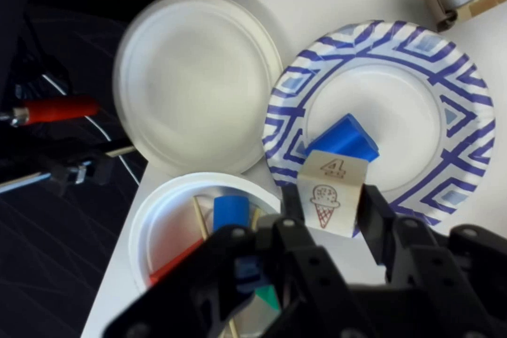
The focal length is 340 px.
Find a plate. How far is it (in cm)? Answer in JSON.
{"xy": [382, 72], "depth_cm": 24.4}
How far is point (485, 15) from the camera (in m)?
0.225
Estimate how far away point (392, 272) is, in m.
0.125
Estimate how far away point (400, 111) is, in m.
0.248
